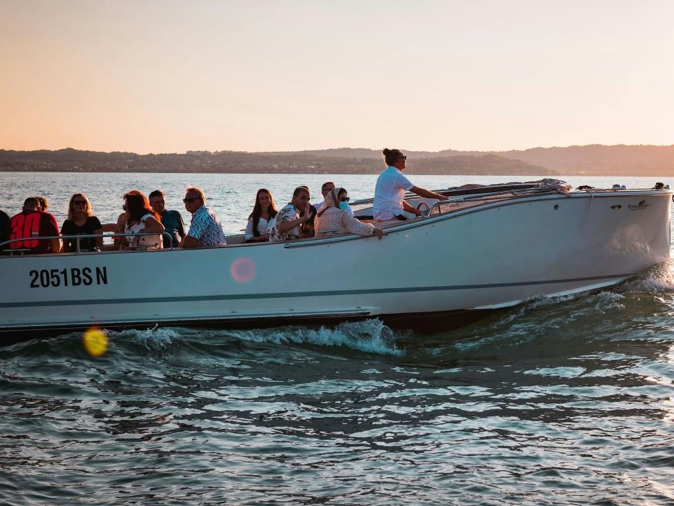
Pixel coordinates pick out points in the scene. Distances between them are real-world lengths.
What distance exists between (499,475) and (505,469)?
0.15 m

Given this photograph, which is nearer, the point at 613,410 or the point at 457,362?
the point at 613,410

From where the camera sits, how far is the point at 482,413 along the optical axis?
871cm

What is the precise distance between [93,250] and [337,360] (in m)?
3.75

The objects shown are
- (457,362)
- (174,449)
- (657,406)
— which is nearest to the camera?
(174,449)

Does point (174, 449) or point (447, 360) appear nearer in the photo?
point (174, 449)

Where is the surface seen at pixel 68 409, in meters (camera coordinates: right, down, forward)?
(-2.50, 1.46, 9.05)

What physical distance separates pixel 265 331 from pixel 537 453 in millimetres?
5498

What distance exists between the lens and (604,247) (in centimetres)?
1386

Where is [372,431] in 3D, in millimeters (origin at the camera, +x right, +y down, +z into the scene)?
(312, 1532, 8154)

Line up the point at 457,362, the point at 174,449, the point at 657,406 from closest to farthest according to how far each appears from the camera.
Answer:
the point at 174,449
the point at 657,406
the point at 457,362

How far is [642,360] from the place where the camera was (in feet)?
37.2

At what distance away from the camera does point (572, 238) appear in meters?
13.3

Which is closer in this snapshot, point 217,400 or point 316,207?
point 217,400

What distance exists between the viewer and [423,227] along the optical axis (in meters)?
12.2

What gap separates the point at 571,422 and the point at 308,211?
5.73 meters

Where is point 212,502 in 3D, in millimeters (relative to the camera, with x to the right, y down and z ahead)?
(-810, 1636, 6321)

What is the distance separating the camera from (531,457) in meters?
7.23

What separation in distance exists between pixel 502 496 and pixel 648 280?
9.85 meters

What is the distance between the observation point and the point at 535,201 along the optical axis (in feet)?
41.5

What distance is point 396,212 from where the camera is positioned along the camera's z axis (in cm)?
1241

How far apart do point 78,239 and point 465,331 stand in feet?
17.4

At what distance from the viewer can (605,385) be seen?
997cm
